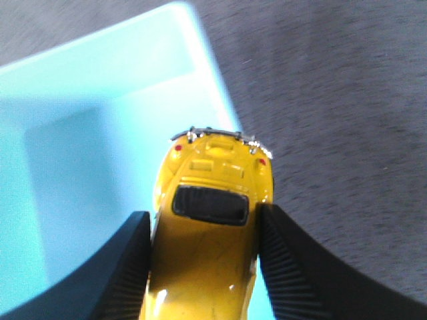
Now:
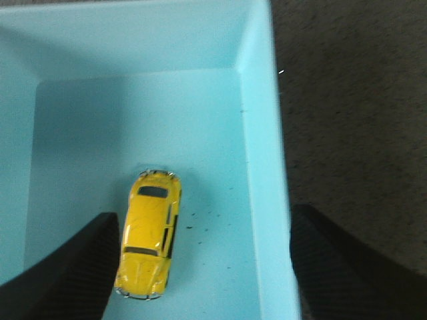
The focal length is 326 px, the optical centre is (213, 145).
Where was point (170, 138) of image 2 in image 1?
[156, 153]
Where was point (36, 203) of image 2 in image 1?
[48, 244]
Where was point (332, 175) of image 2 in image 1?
[327, 153]
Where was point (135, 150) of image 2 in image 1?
[126, 173]
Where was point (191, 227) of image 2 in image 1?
hidden
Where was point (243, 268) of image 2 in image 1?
hidden
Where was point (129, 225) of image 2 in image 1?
hidden
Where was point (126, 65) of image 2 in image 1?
[96, 93]
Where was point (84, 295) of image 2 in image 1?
on the gripper
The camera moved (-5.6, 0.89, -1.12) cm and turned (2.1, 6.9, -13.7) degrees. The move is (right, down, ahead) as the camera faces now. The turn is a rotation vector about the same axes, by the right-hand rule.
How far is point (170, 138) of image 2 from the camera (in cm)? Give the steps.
Same point in image 1: (156, 153)
Lens distortion: small
With the camera's turn undone = (156, 153) rotated by (-2.1, -6.9, 13.7) degrees = (113, 146)
Shift in x = 113 - 170 = -57 px
Pixels from centre = 113 - 213 = -100 px
Depth = (focal length * move right - pixels from centre * move ahead) / shift = (326 * (-5.6) - (-100) * (-1.12)) / (-57) = (-1825.6 - 112) / (-57) = -1937.6 / (-57) = 34.0 cm
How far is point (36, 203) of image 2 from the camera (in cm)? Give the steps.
Same point in image 1: (48, 244)
Lens distortion: small
With the camera's turn undone = (48, 244) rotated by (-2.1, -6.9, 13.7) degrees = (-29, 215)
Shift in x = -29 - 36 = -65 px
Pixels from centre = -29 - 213 = -242 px
Depth = (focal length * move right - pixels from centre * move ahead) / shift = (326 * (-5.6) - (-242) * (-1.12)) / (-65) = (-1825.6 - 271.04) / (-65) = -2096.64 / (-65) = 32.3 cm
